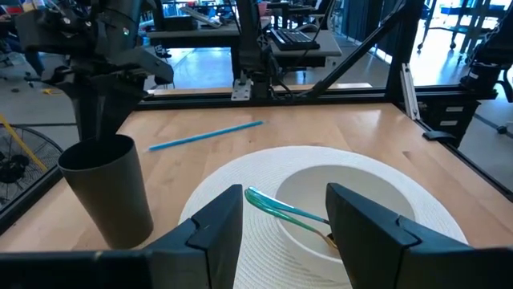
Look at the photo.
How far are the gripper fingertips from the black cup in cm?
Roughly 23.2 centimeters.
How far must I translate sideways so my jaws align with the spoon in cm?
Left 0.1 centimeters.
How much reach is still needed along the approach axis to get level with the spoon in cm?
Roughly 13.4 centimeters.
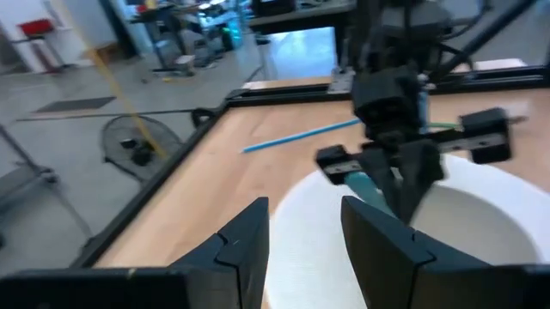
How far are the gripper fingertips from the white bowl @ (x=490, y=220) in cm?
Roughly 26.0 centimeters.
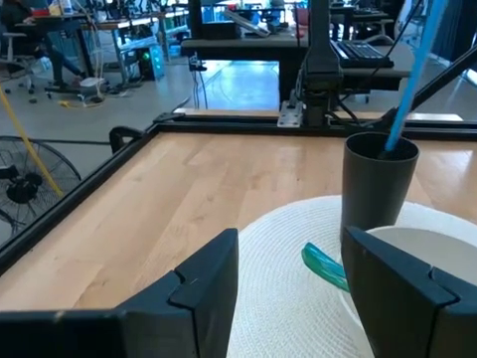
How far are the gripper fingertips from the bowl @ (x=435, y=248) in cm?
Roughly 26.4 centimeters.
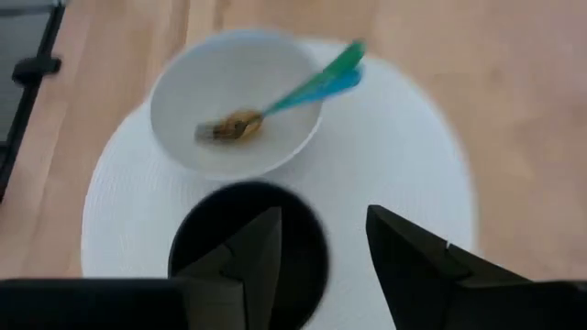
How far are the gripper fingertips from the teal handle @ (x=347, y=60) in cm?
Roughly 14.8 centimeters.
